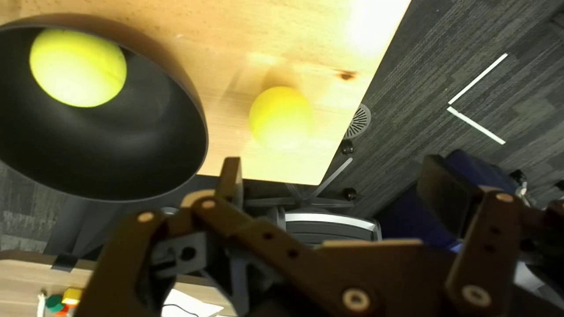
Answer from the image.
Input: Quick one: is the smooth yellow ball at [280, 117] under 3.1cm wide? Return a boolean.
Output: false
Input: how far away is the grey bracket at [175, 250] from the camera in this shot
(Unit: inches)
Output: About 3.9in from the camera.
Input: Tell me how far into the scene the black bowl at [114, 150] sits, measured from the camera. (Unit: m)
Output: Around 0.322m.
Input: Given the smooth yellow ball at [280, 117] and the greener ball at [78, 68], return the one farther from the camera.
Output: The smooth yellow ball, I'd say.
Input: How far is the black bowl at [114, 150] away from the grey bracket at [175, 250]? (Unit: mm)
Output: It's about 262mm.
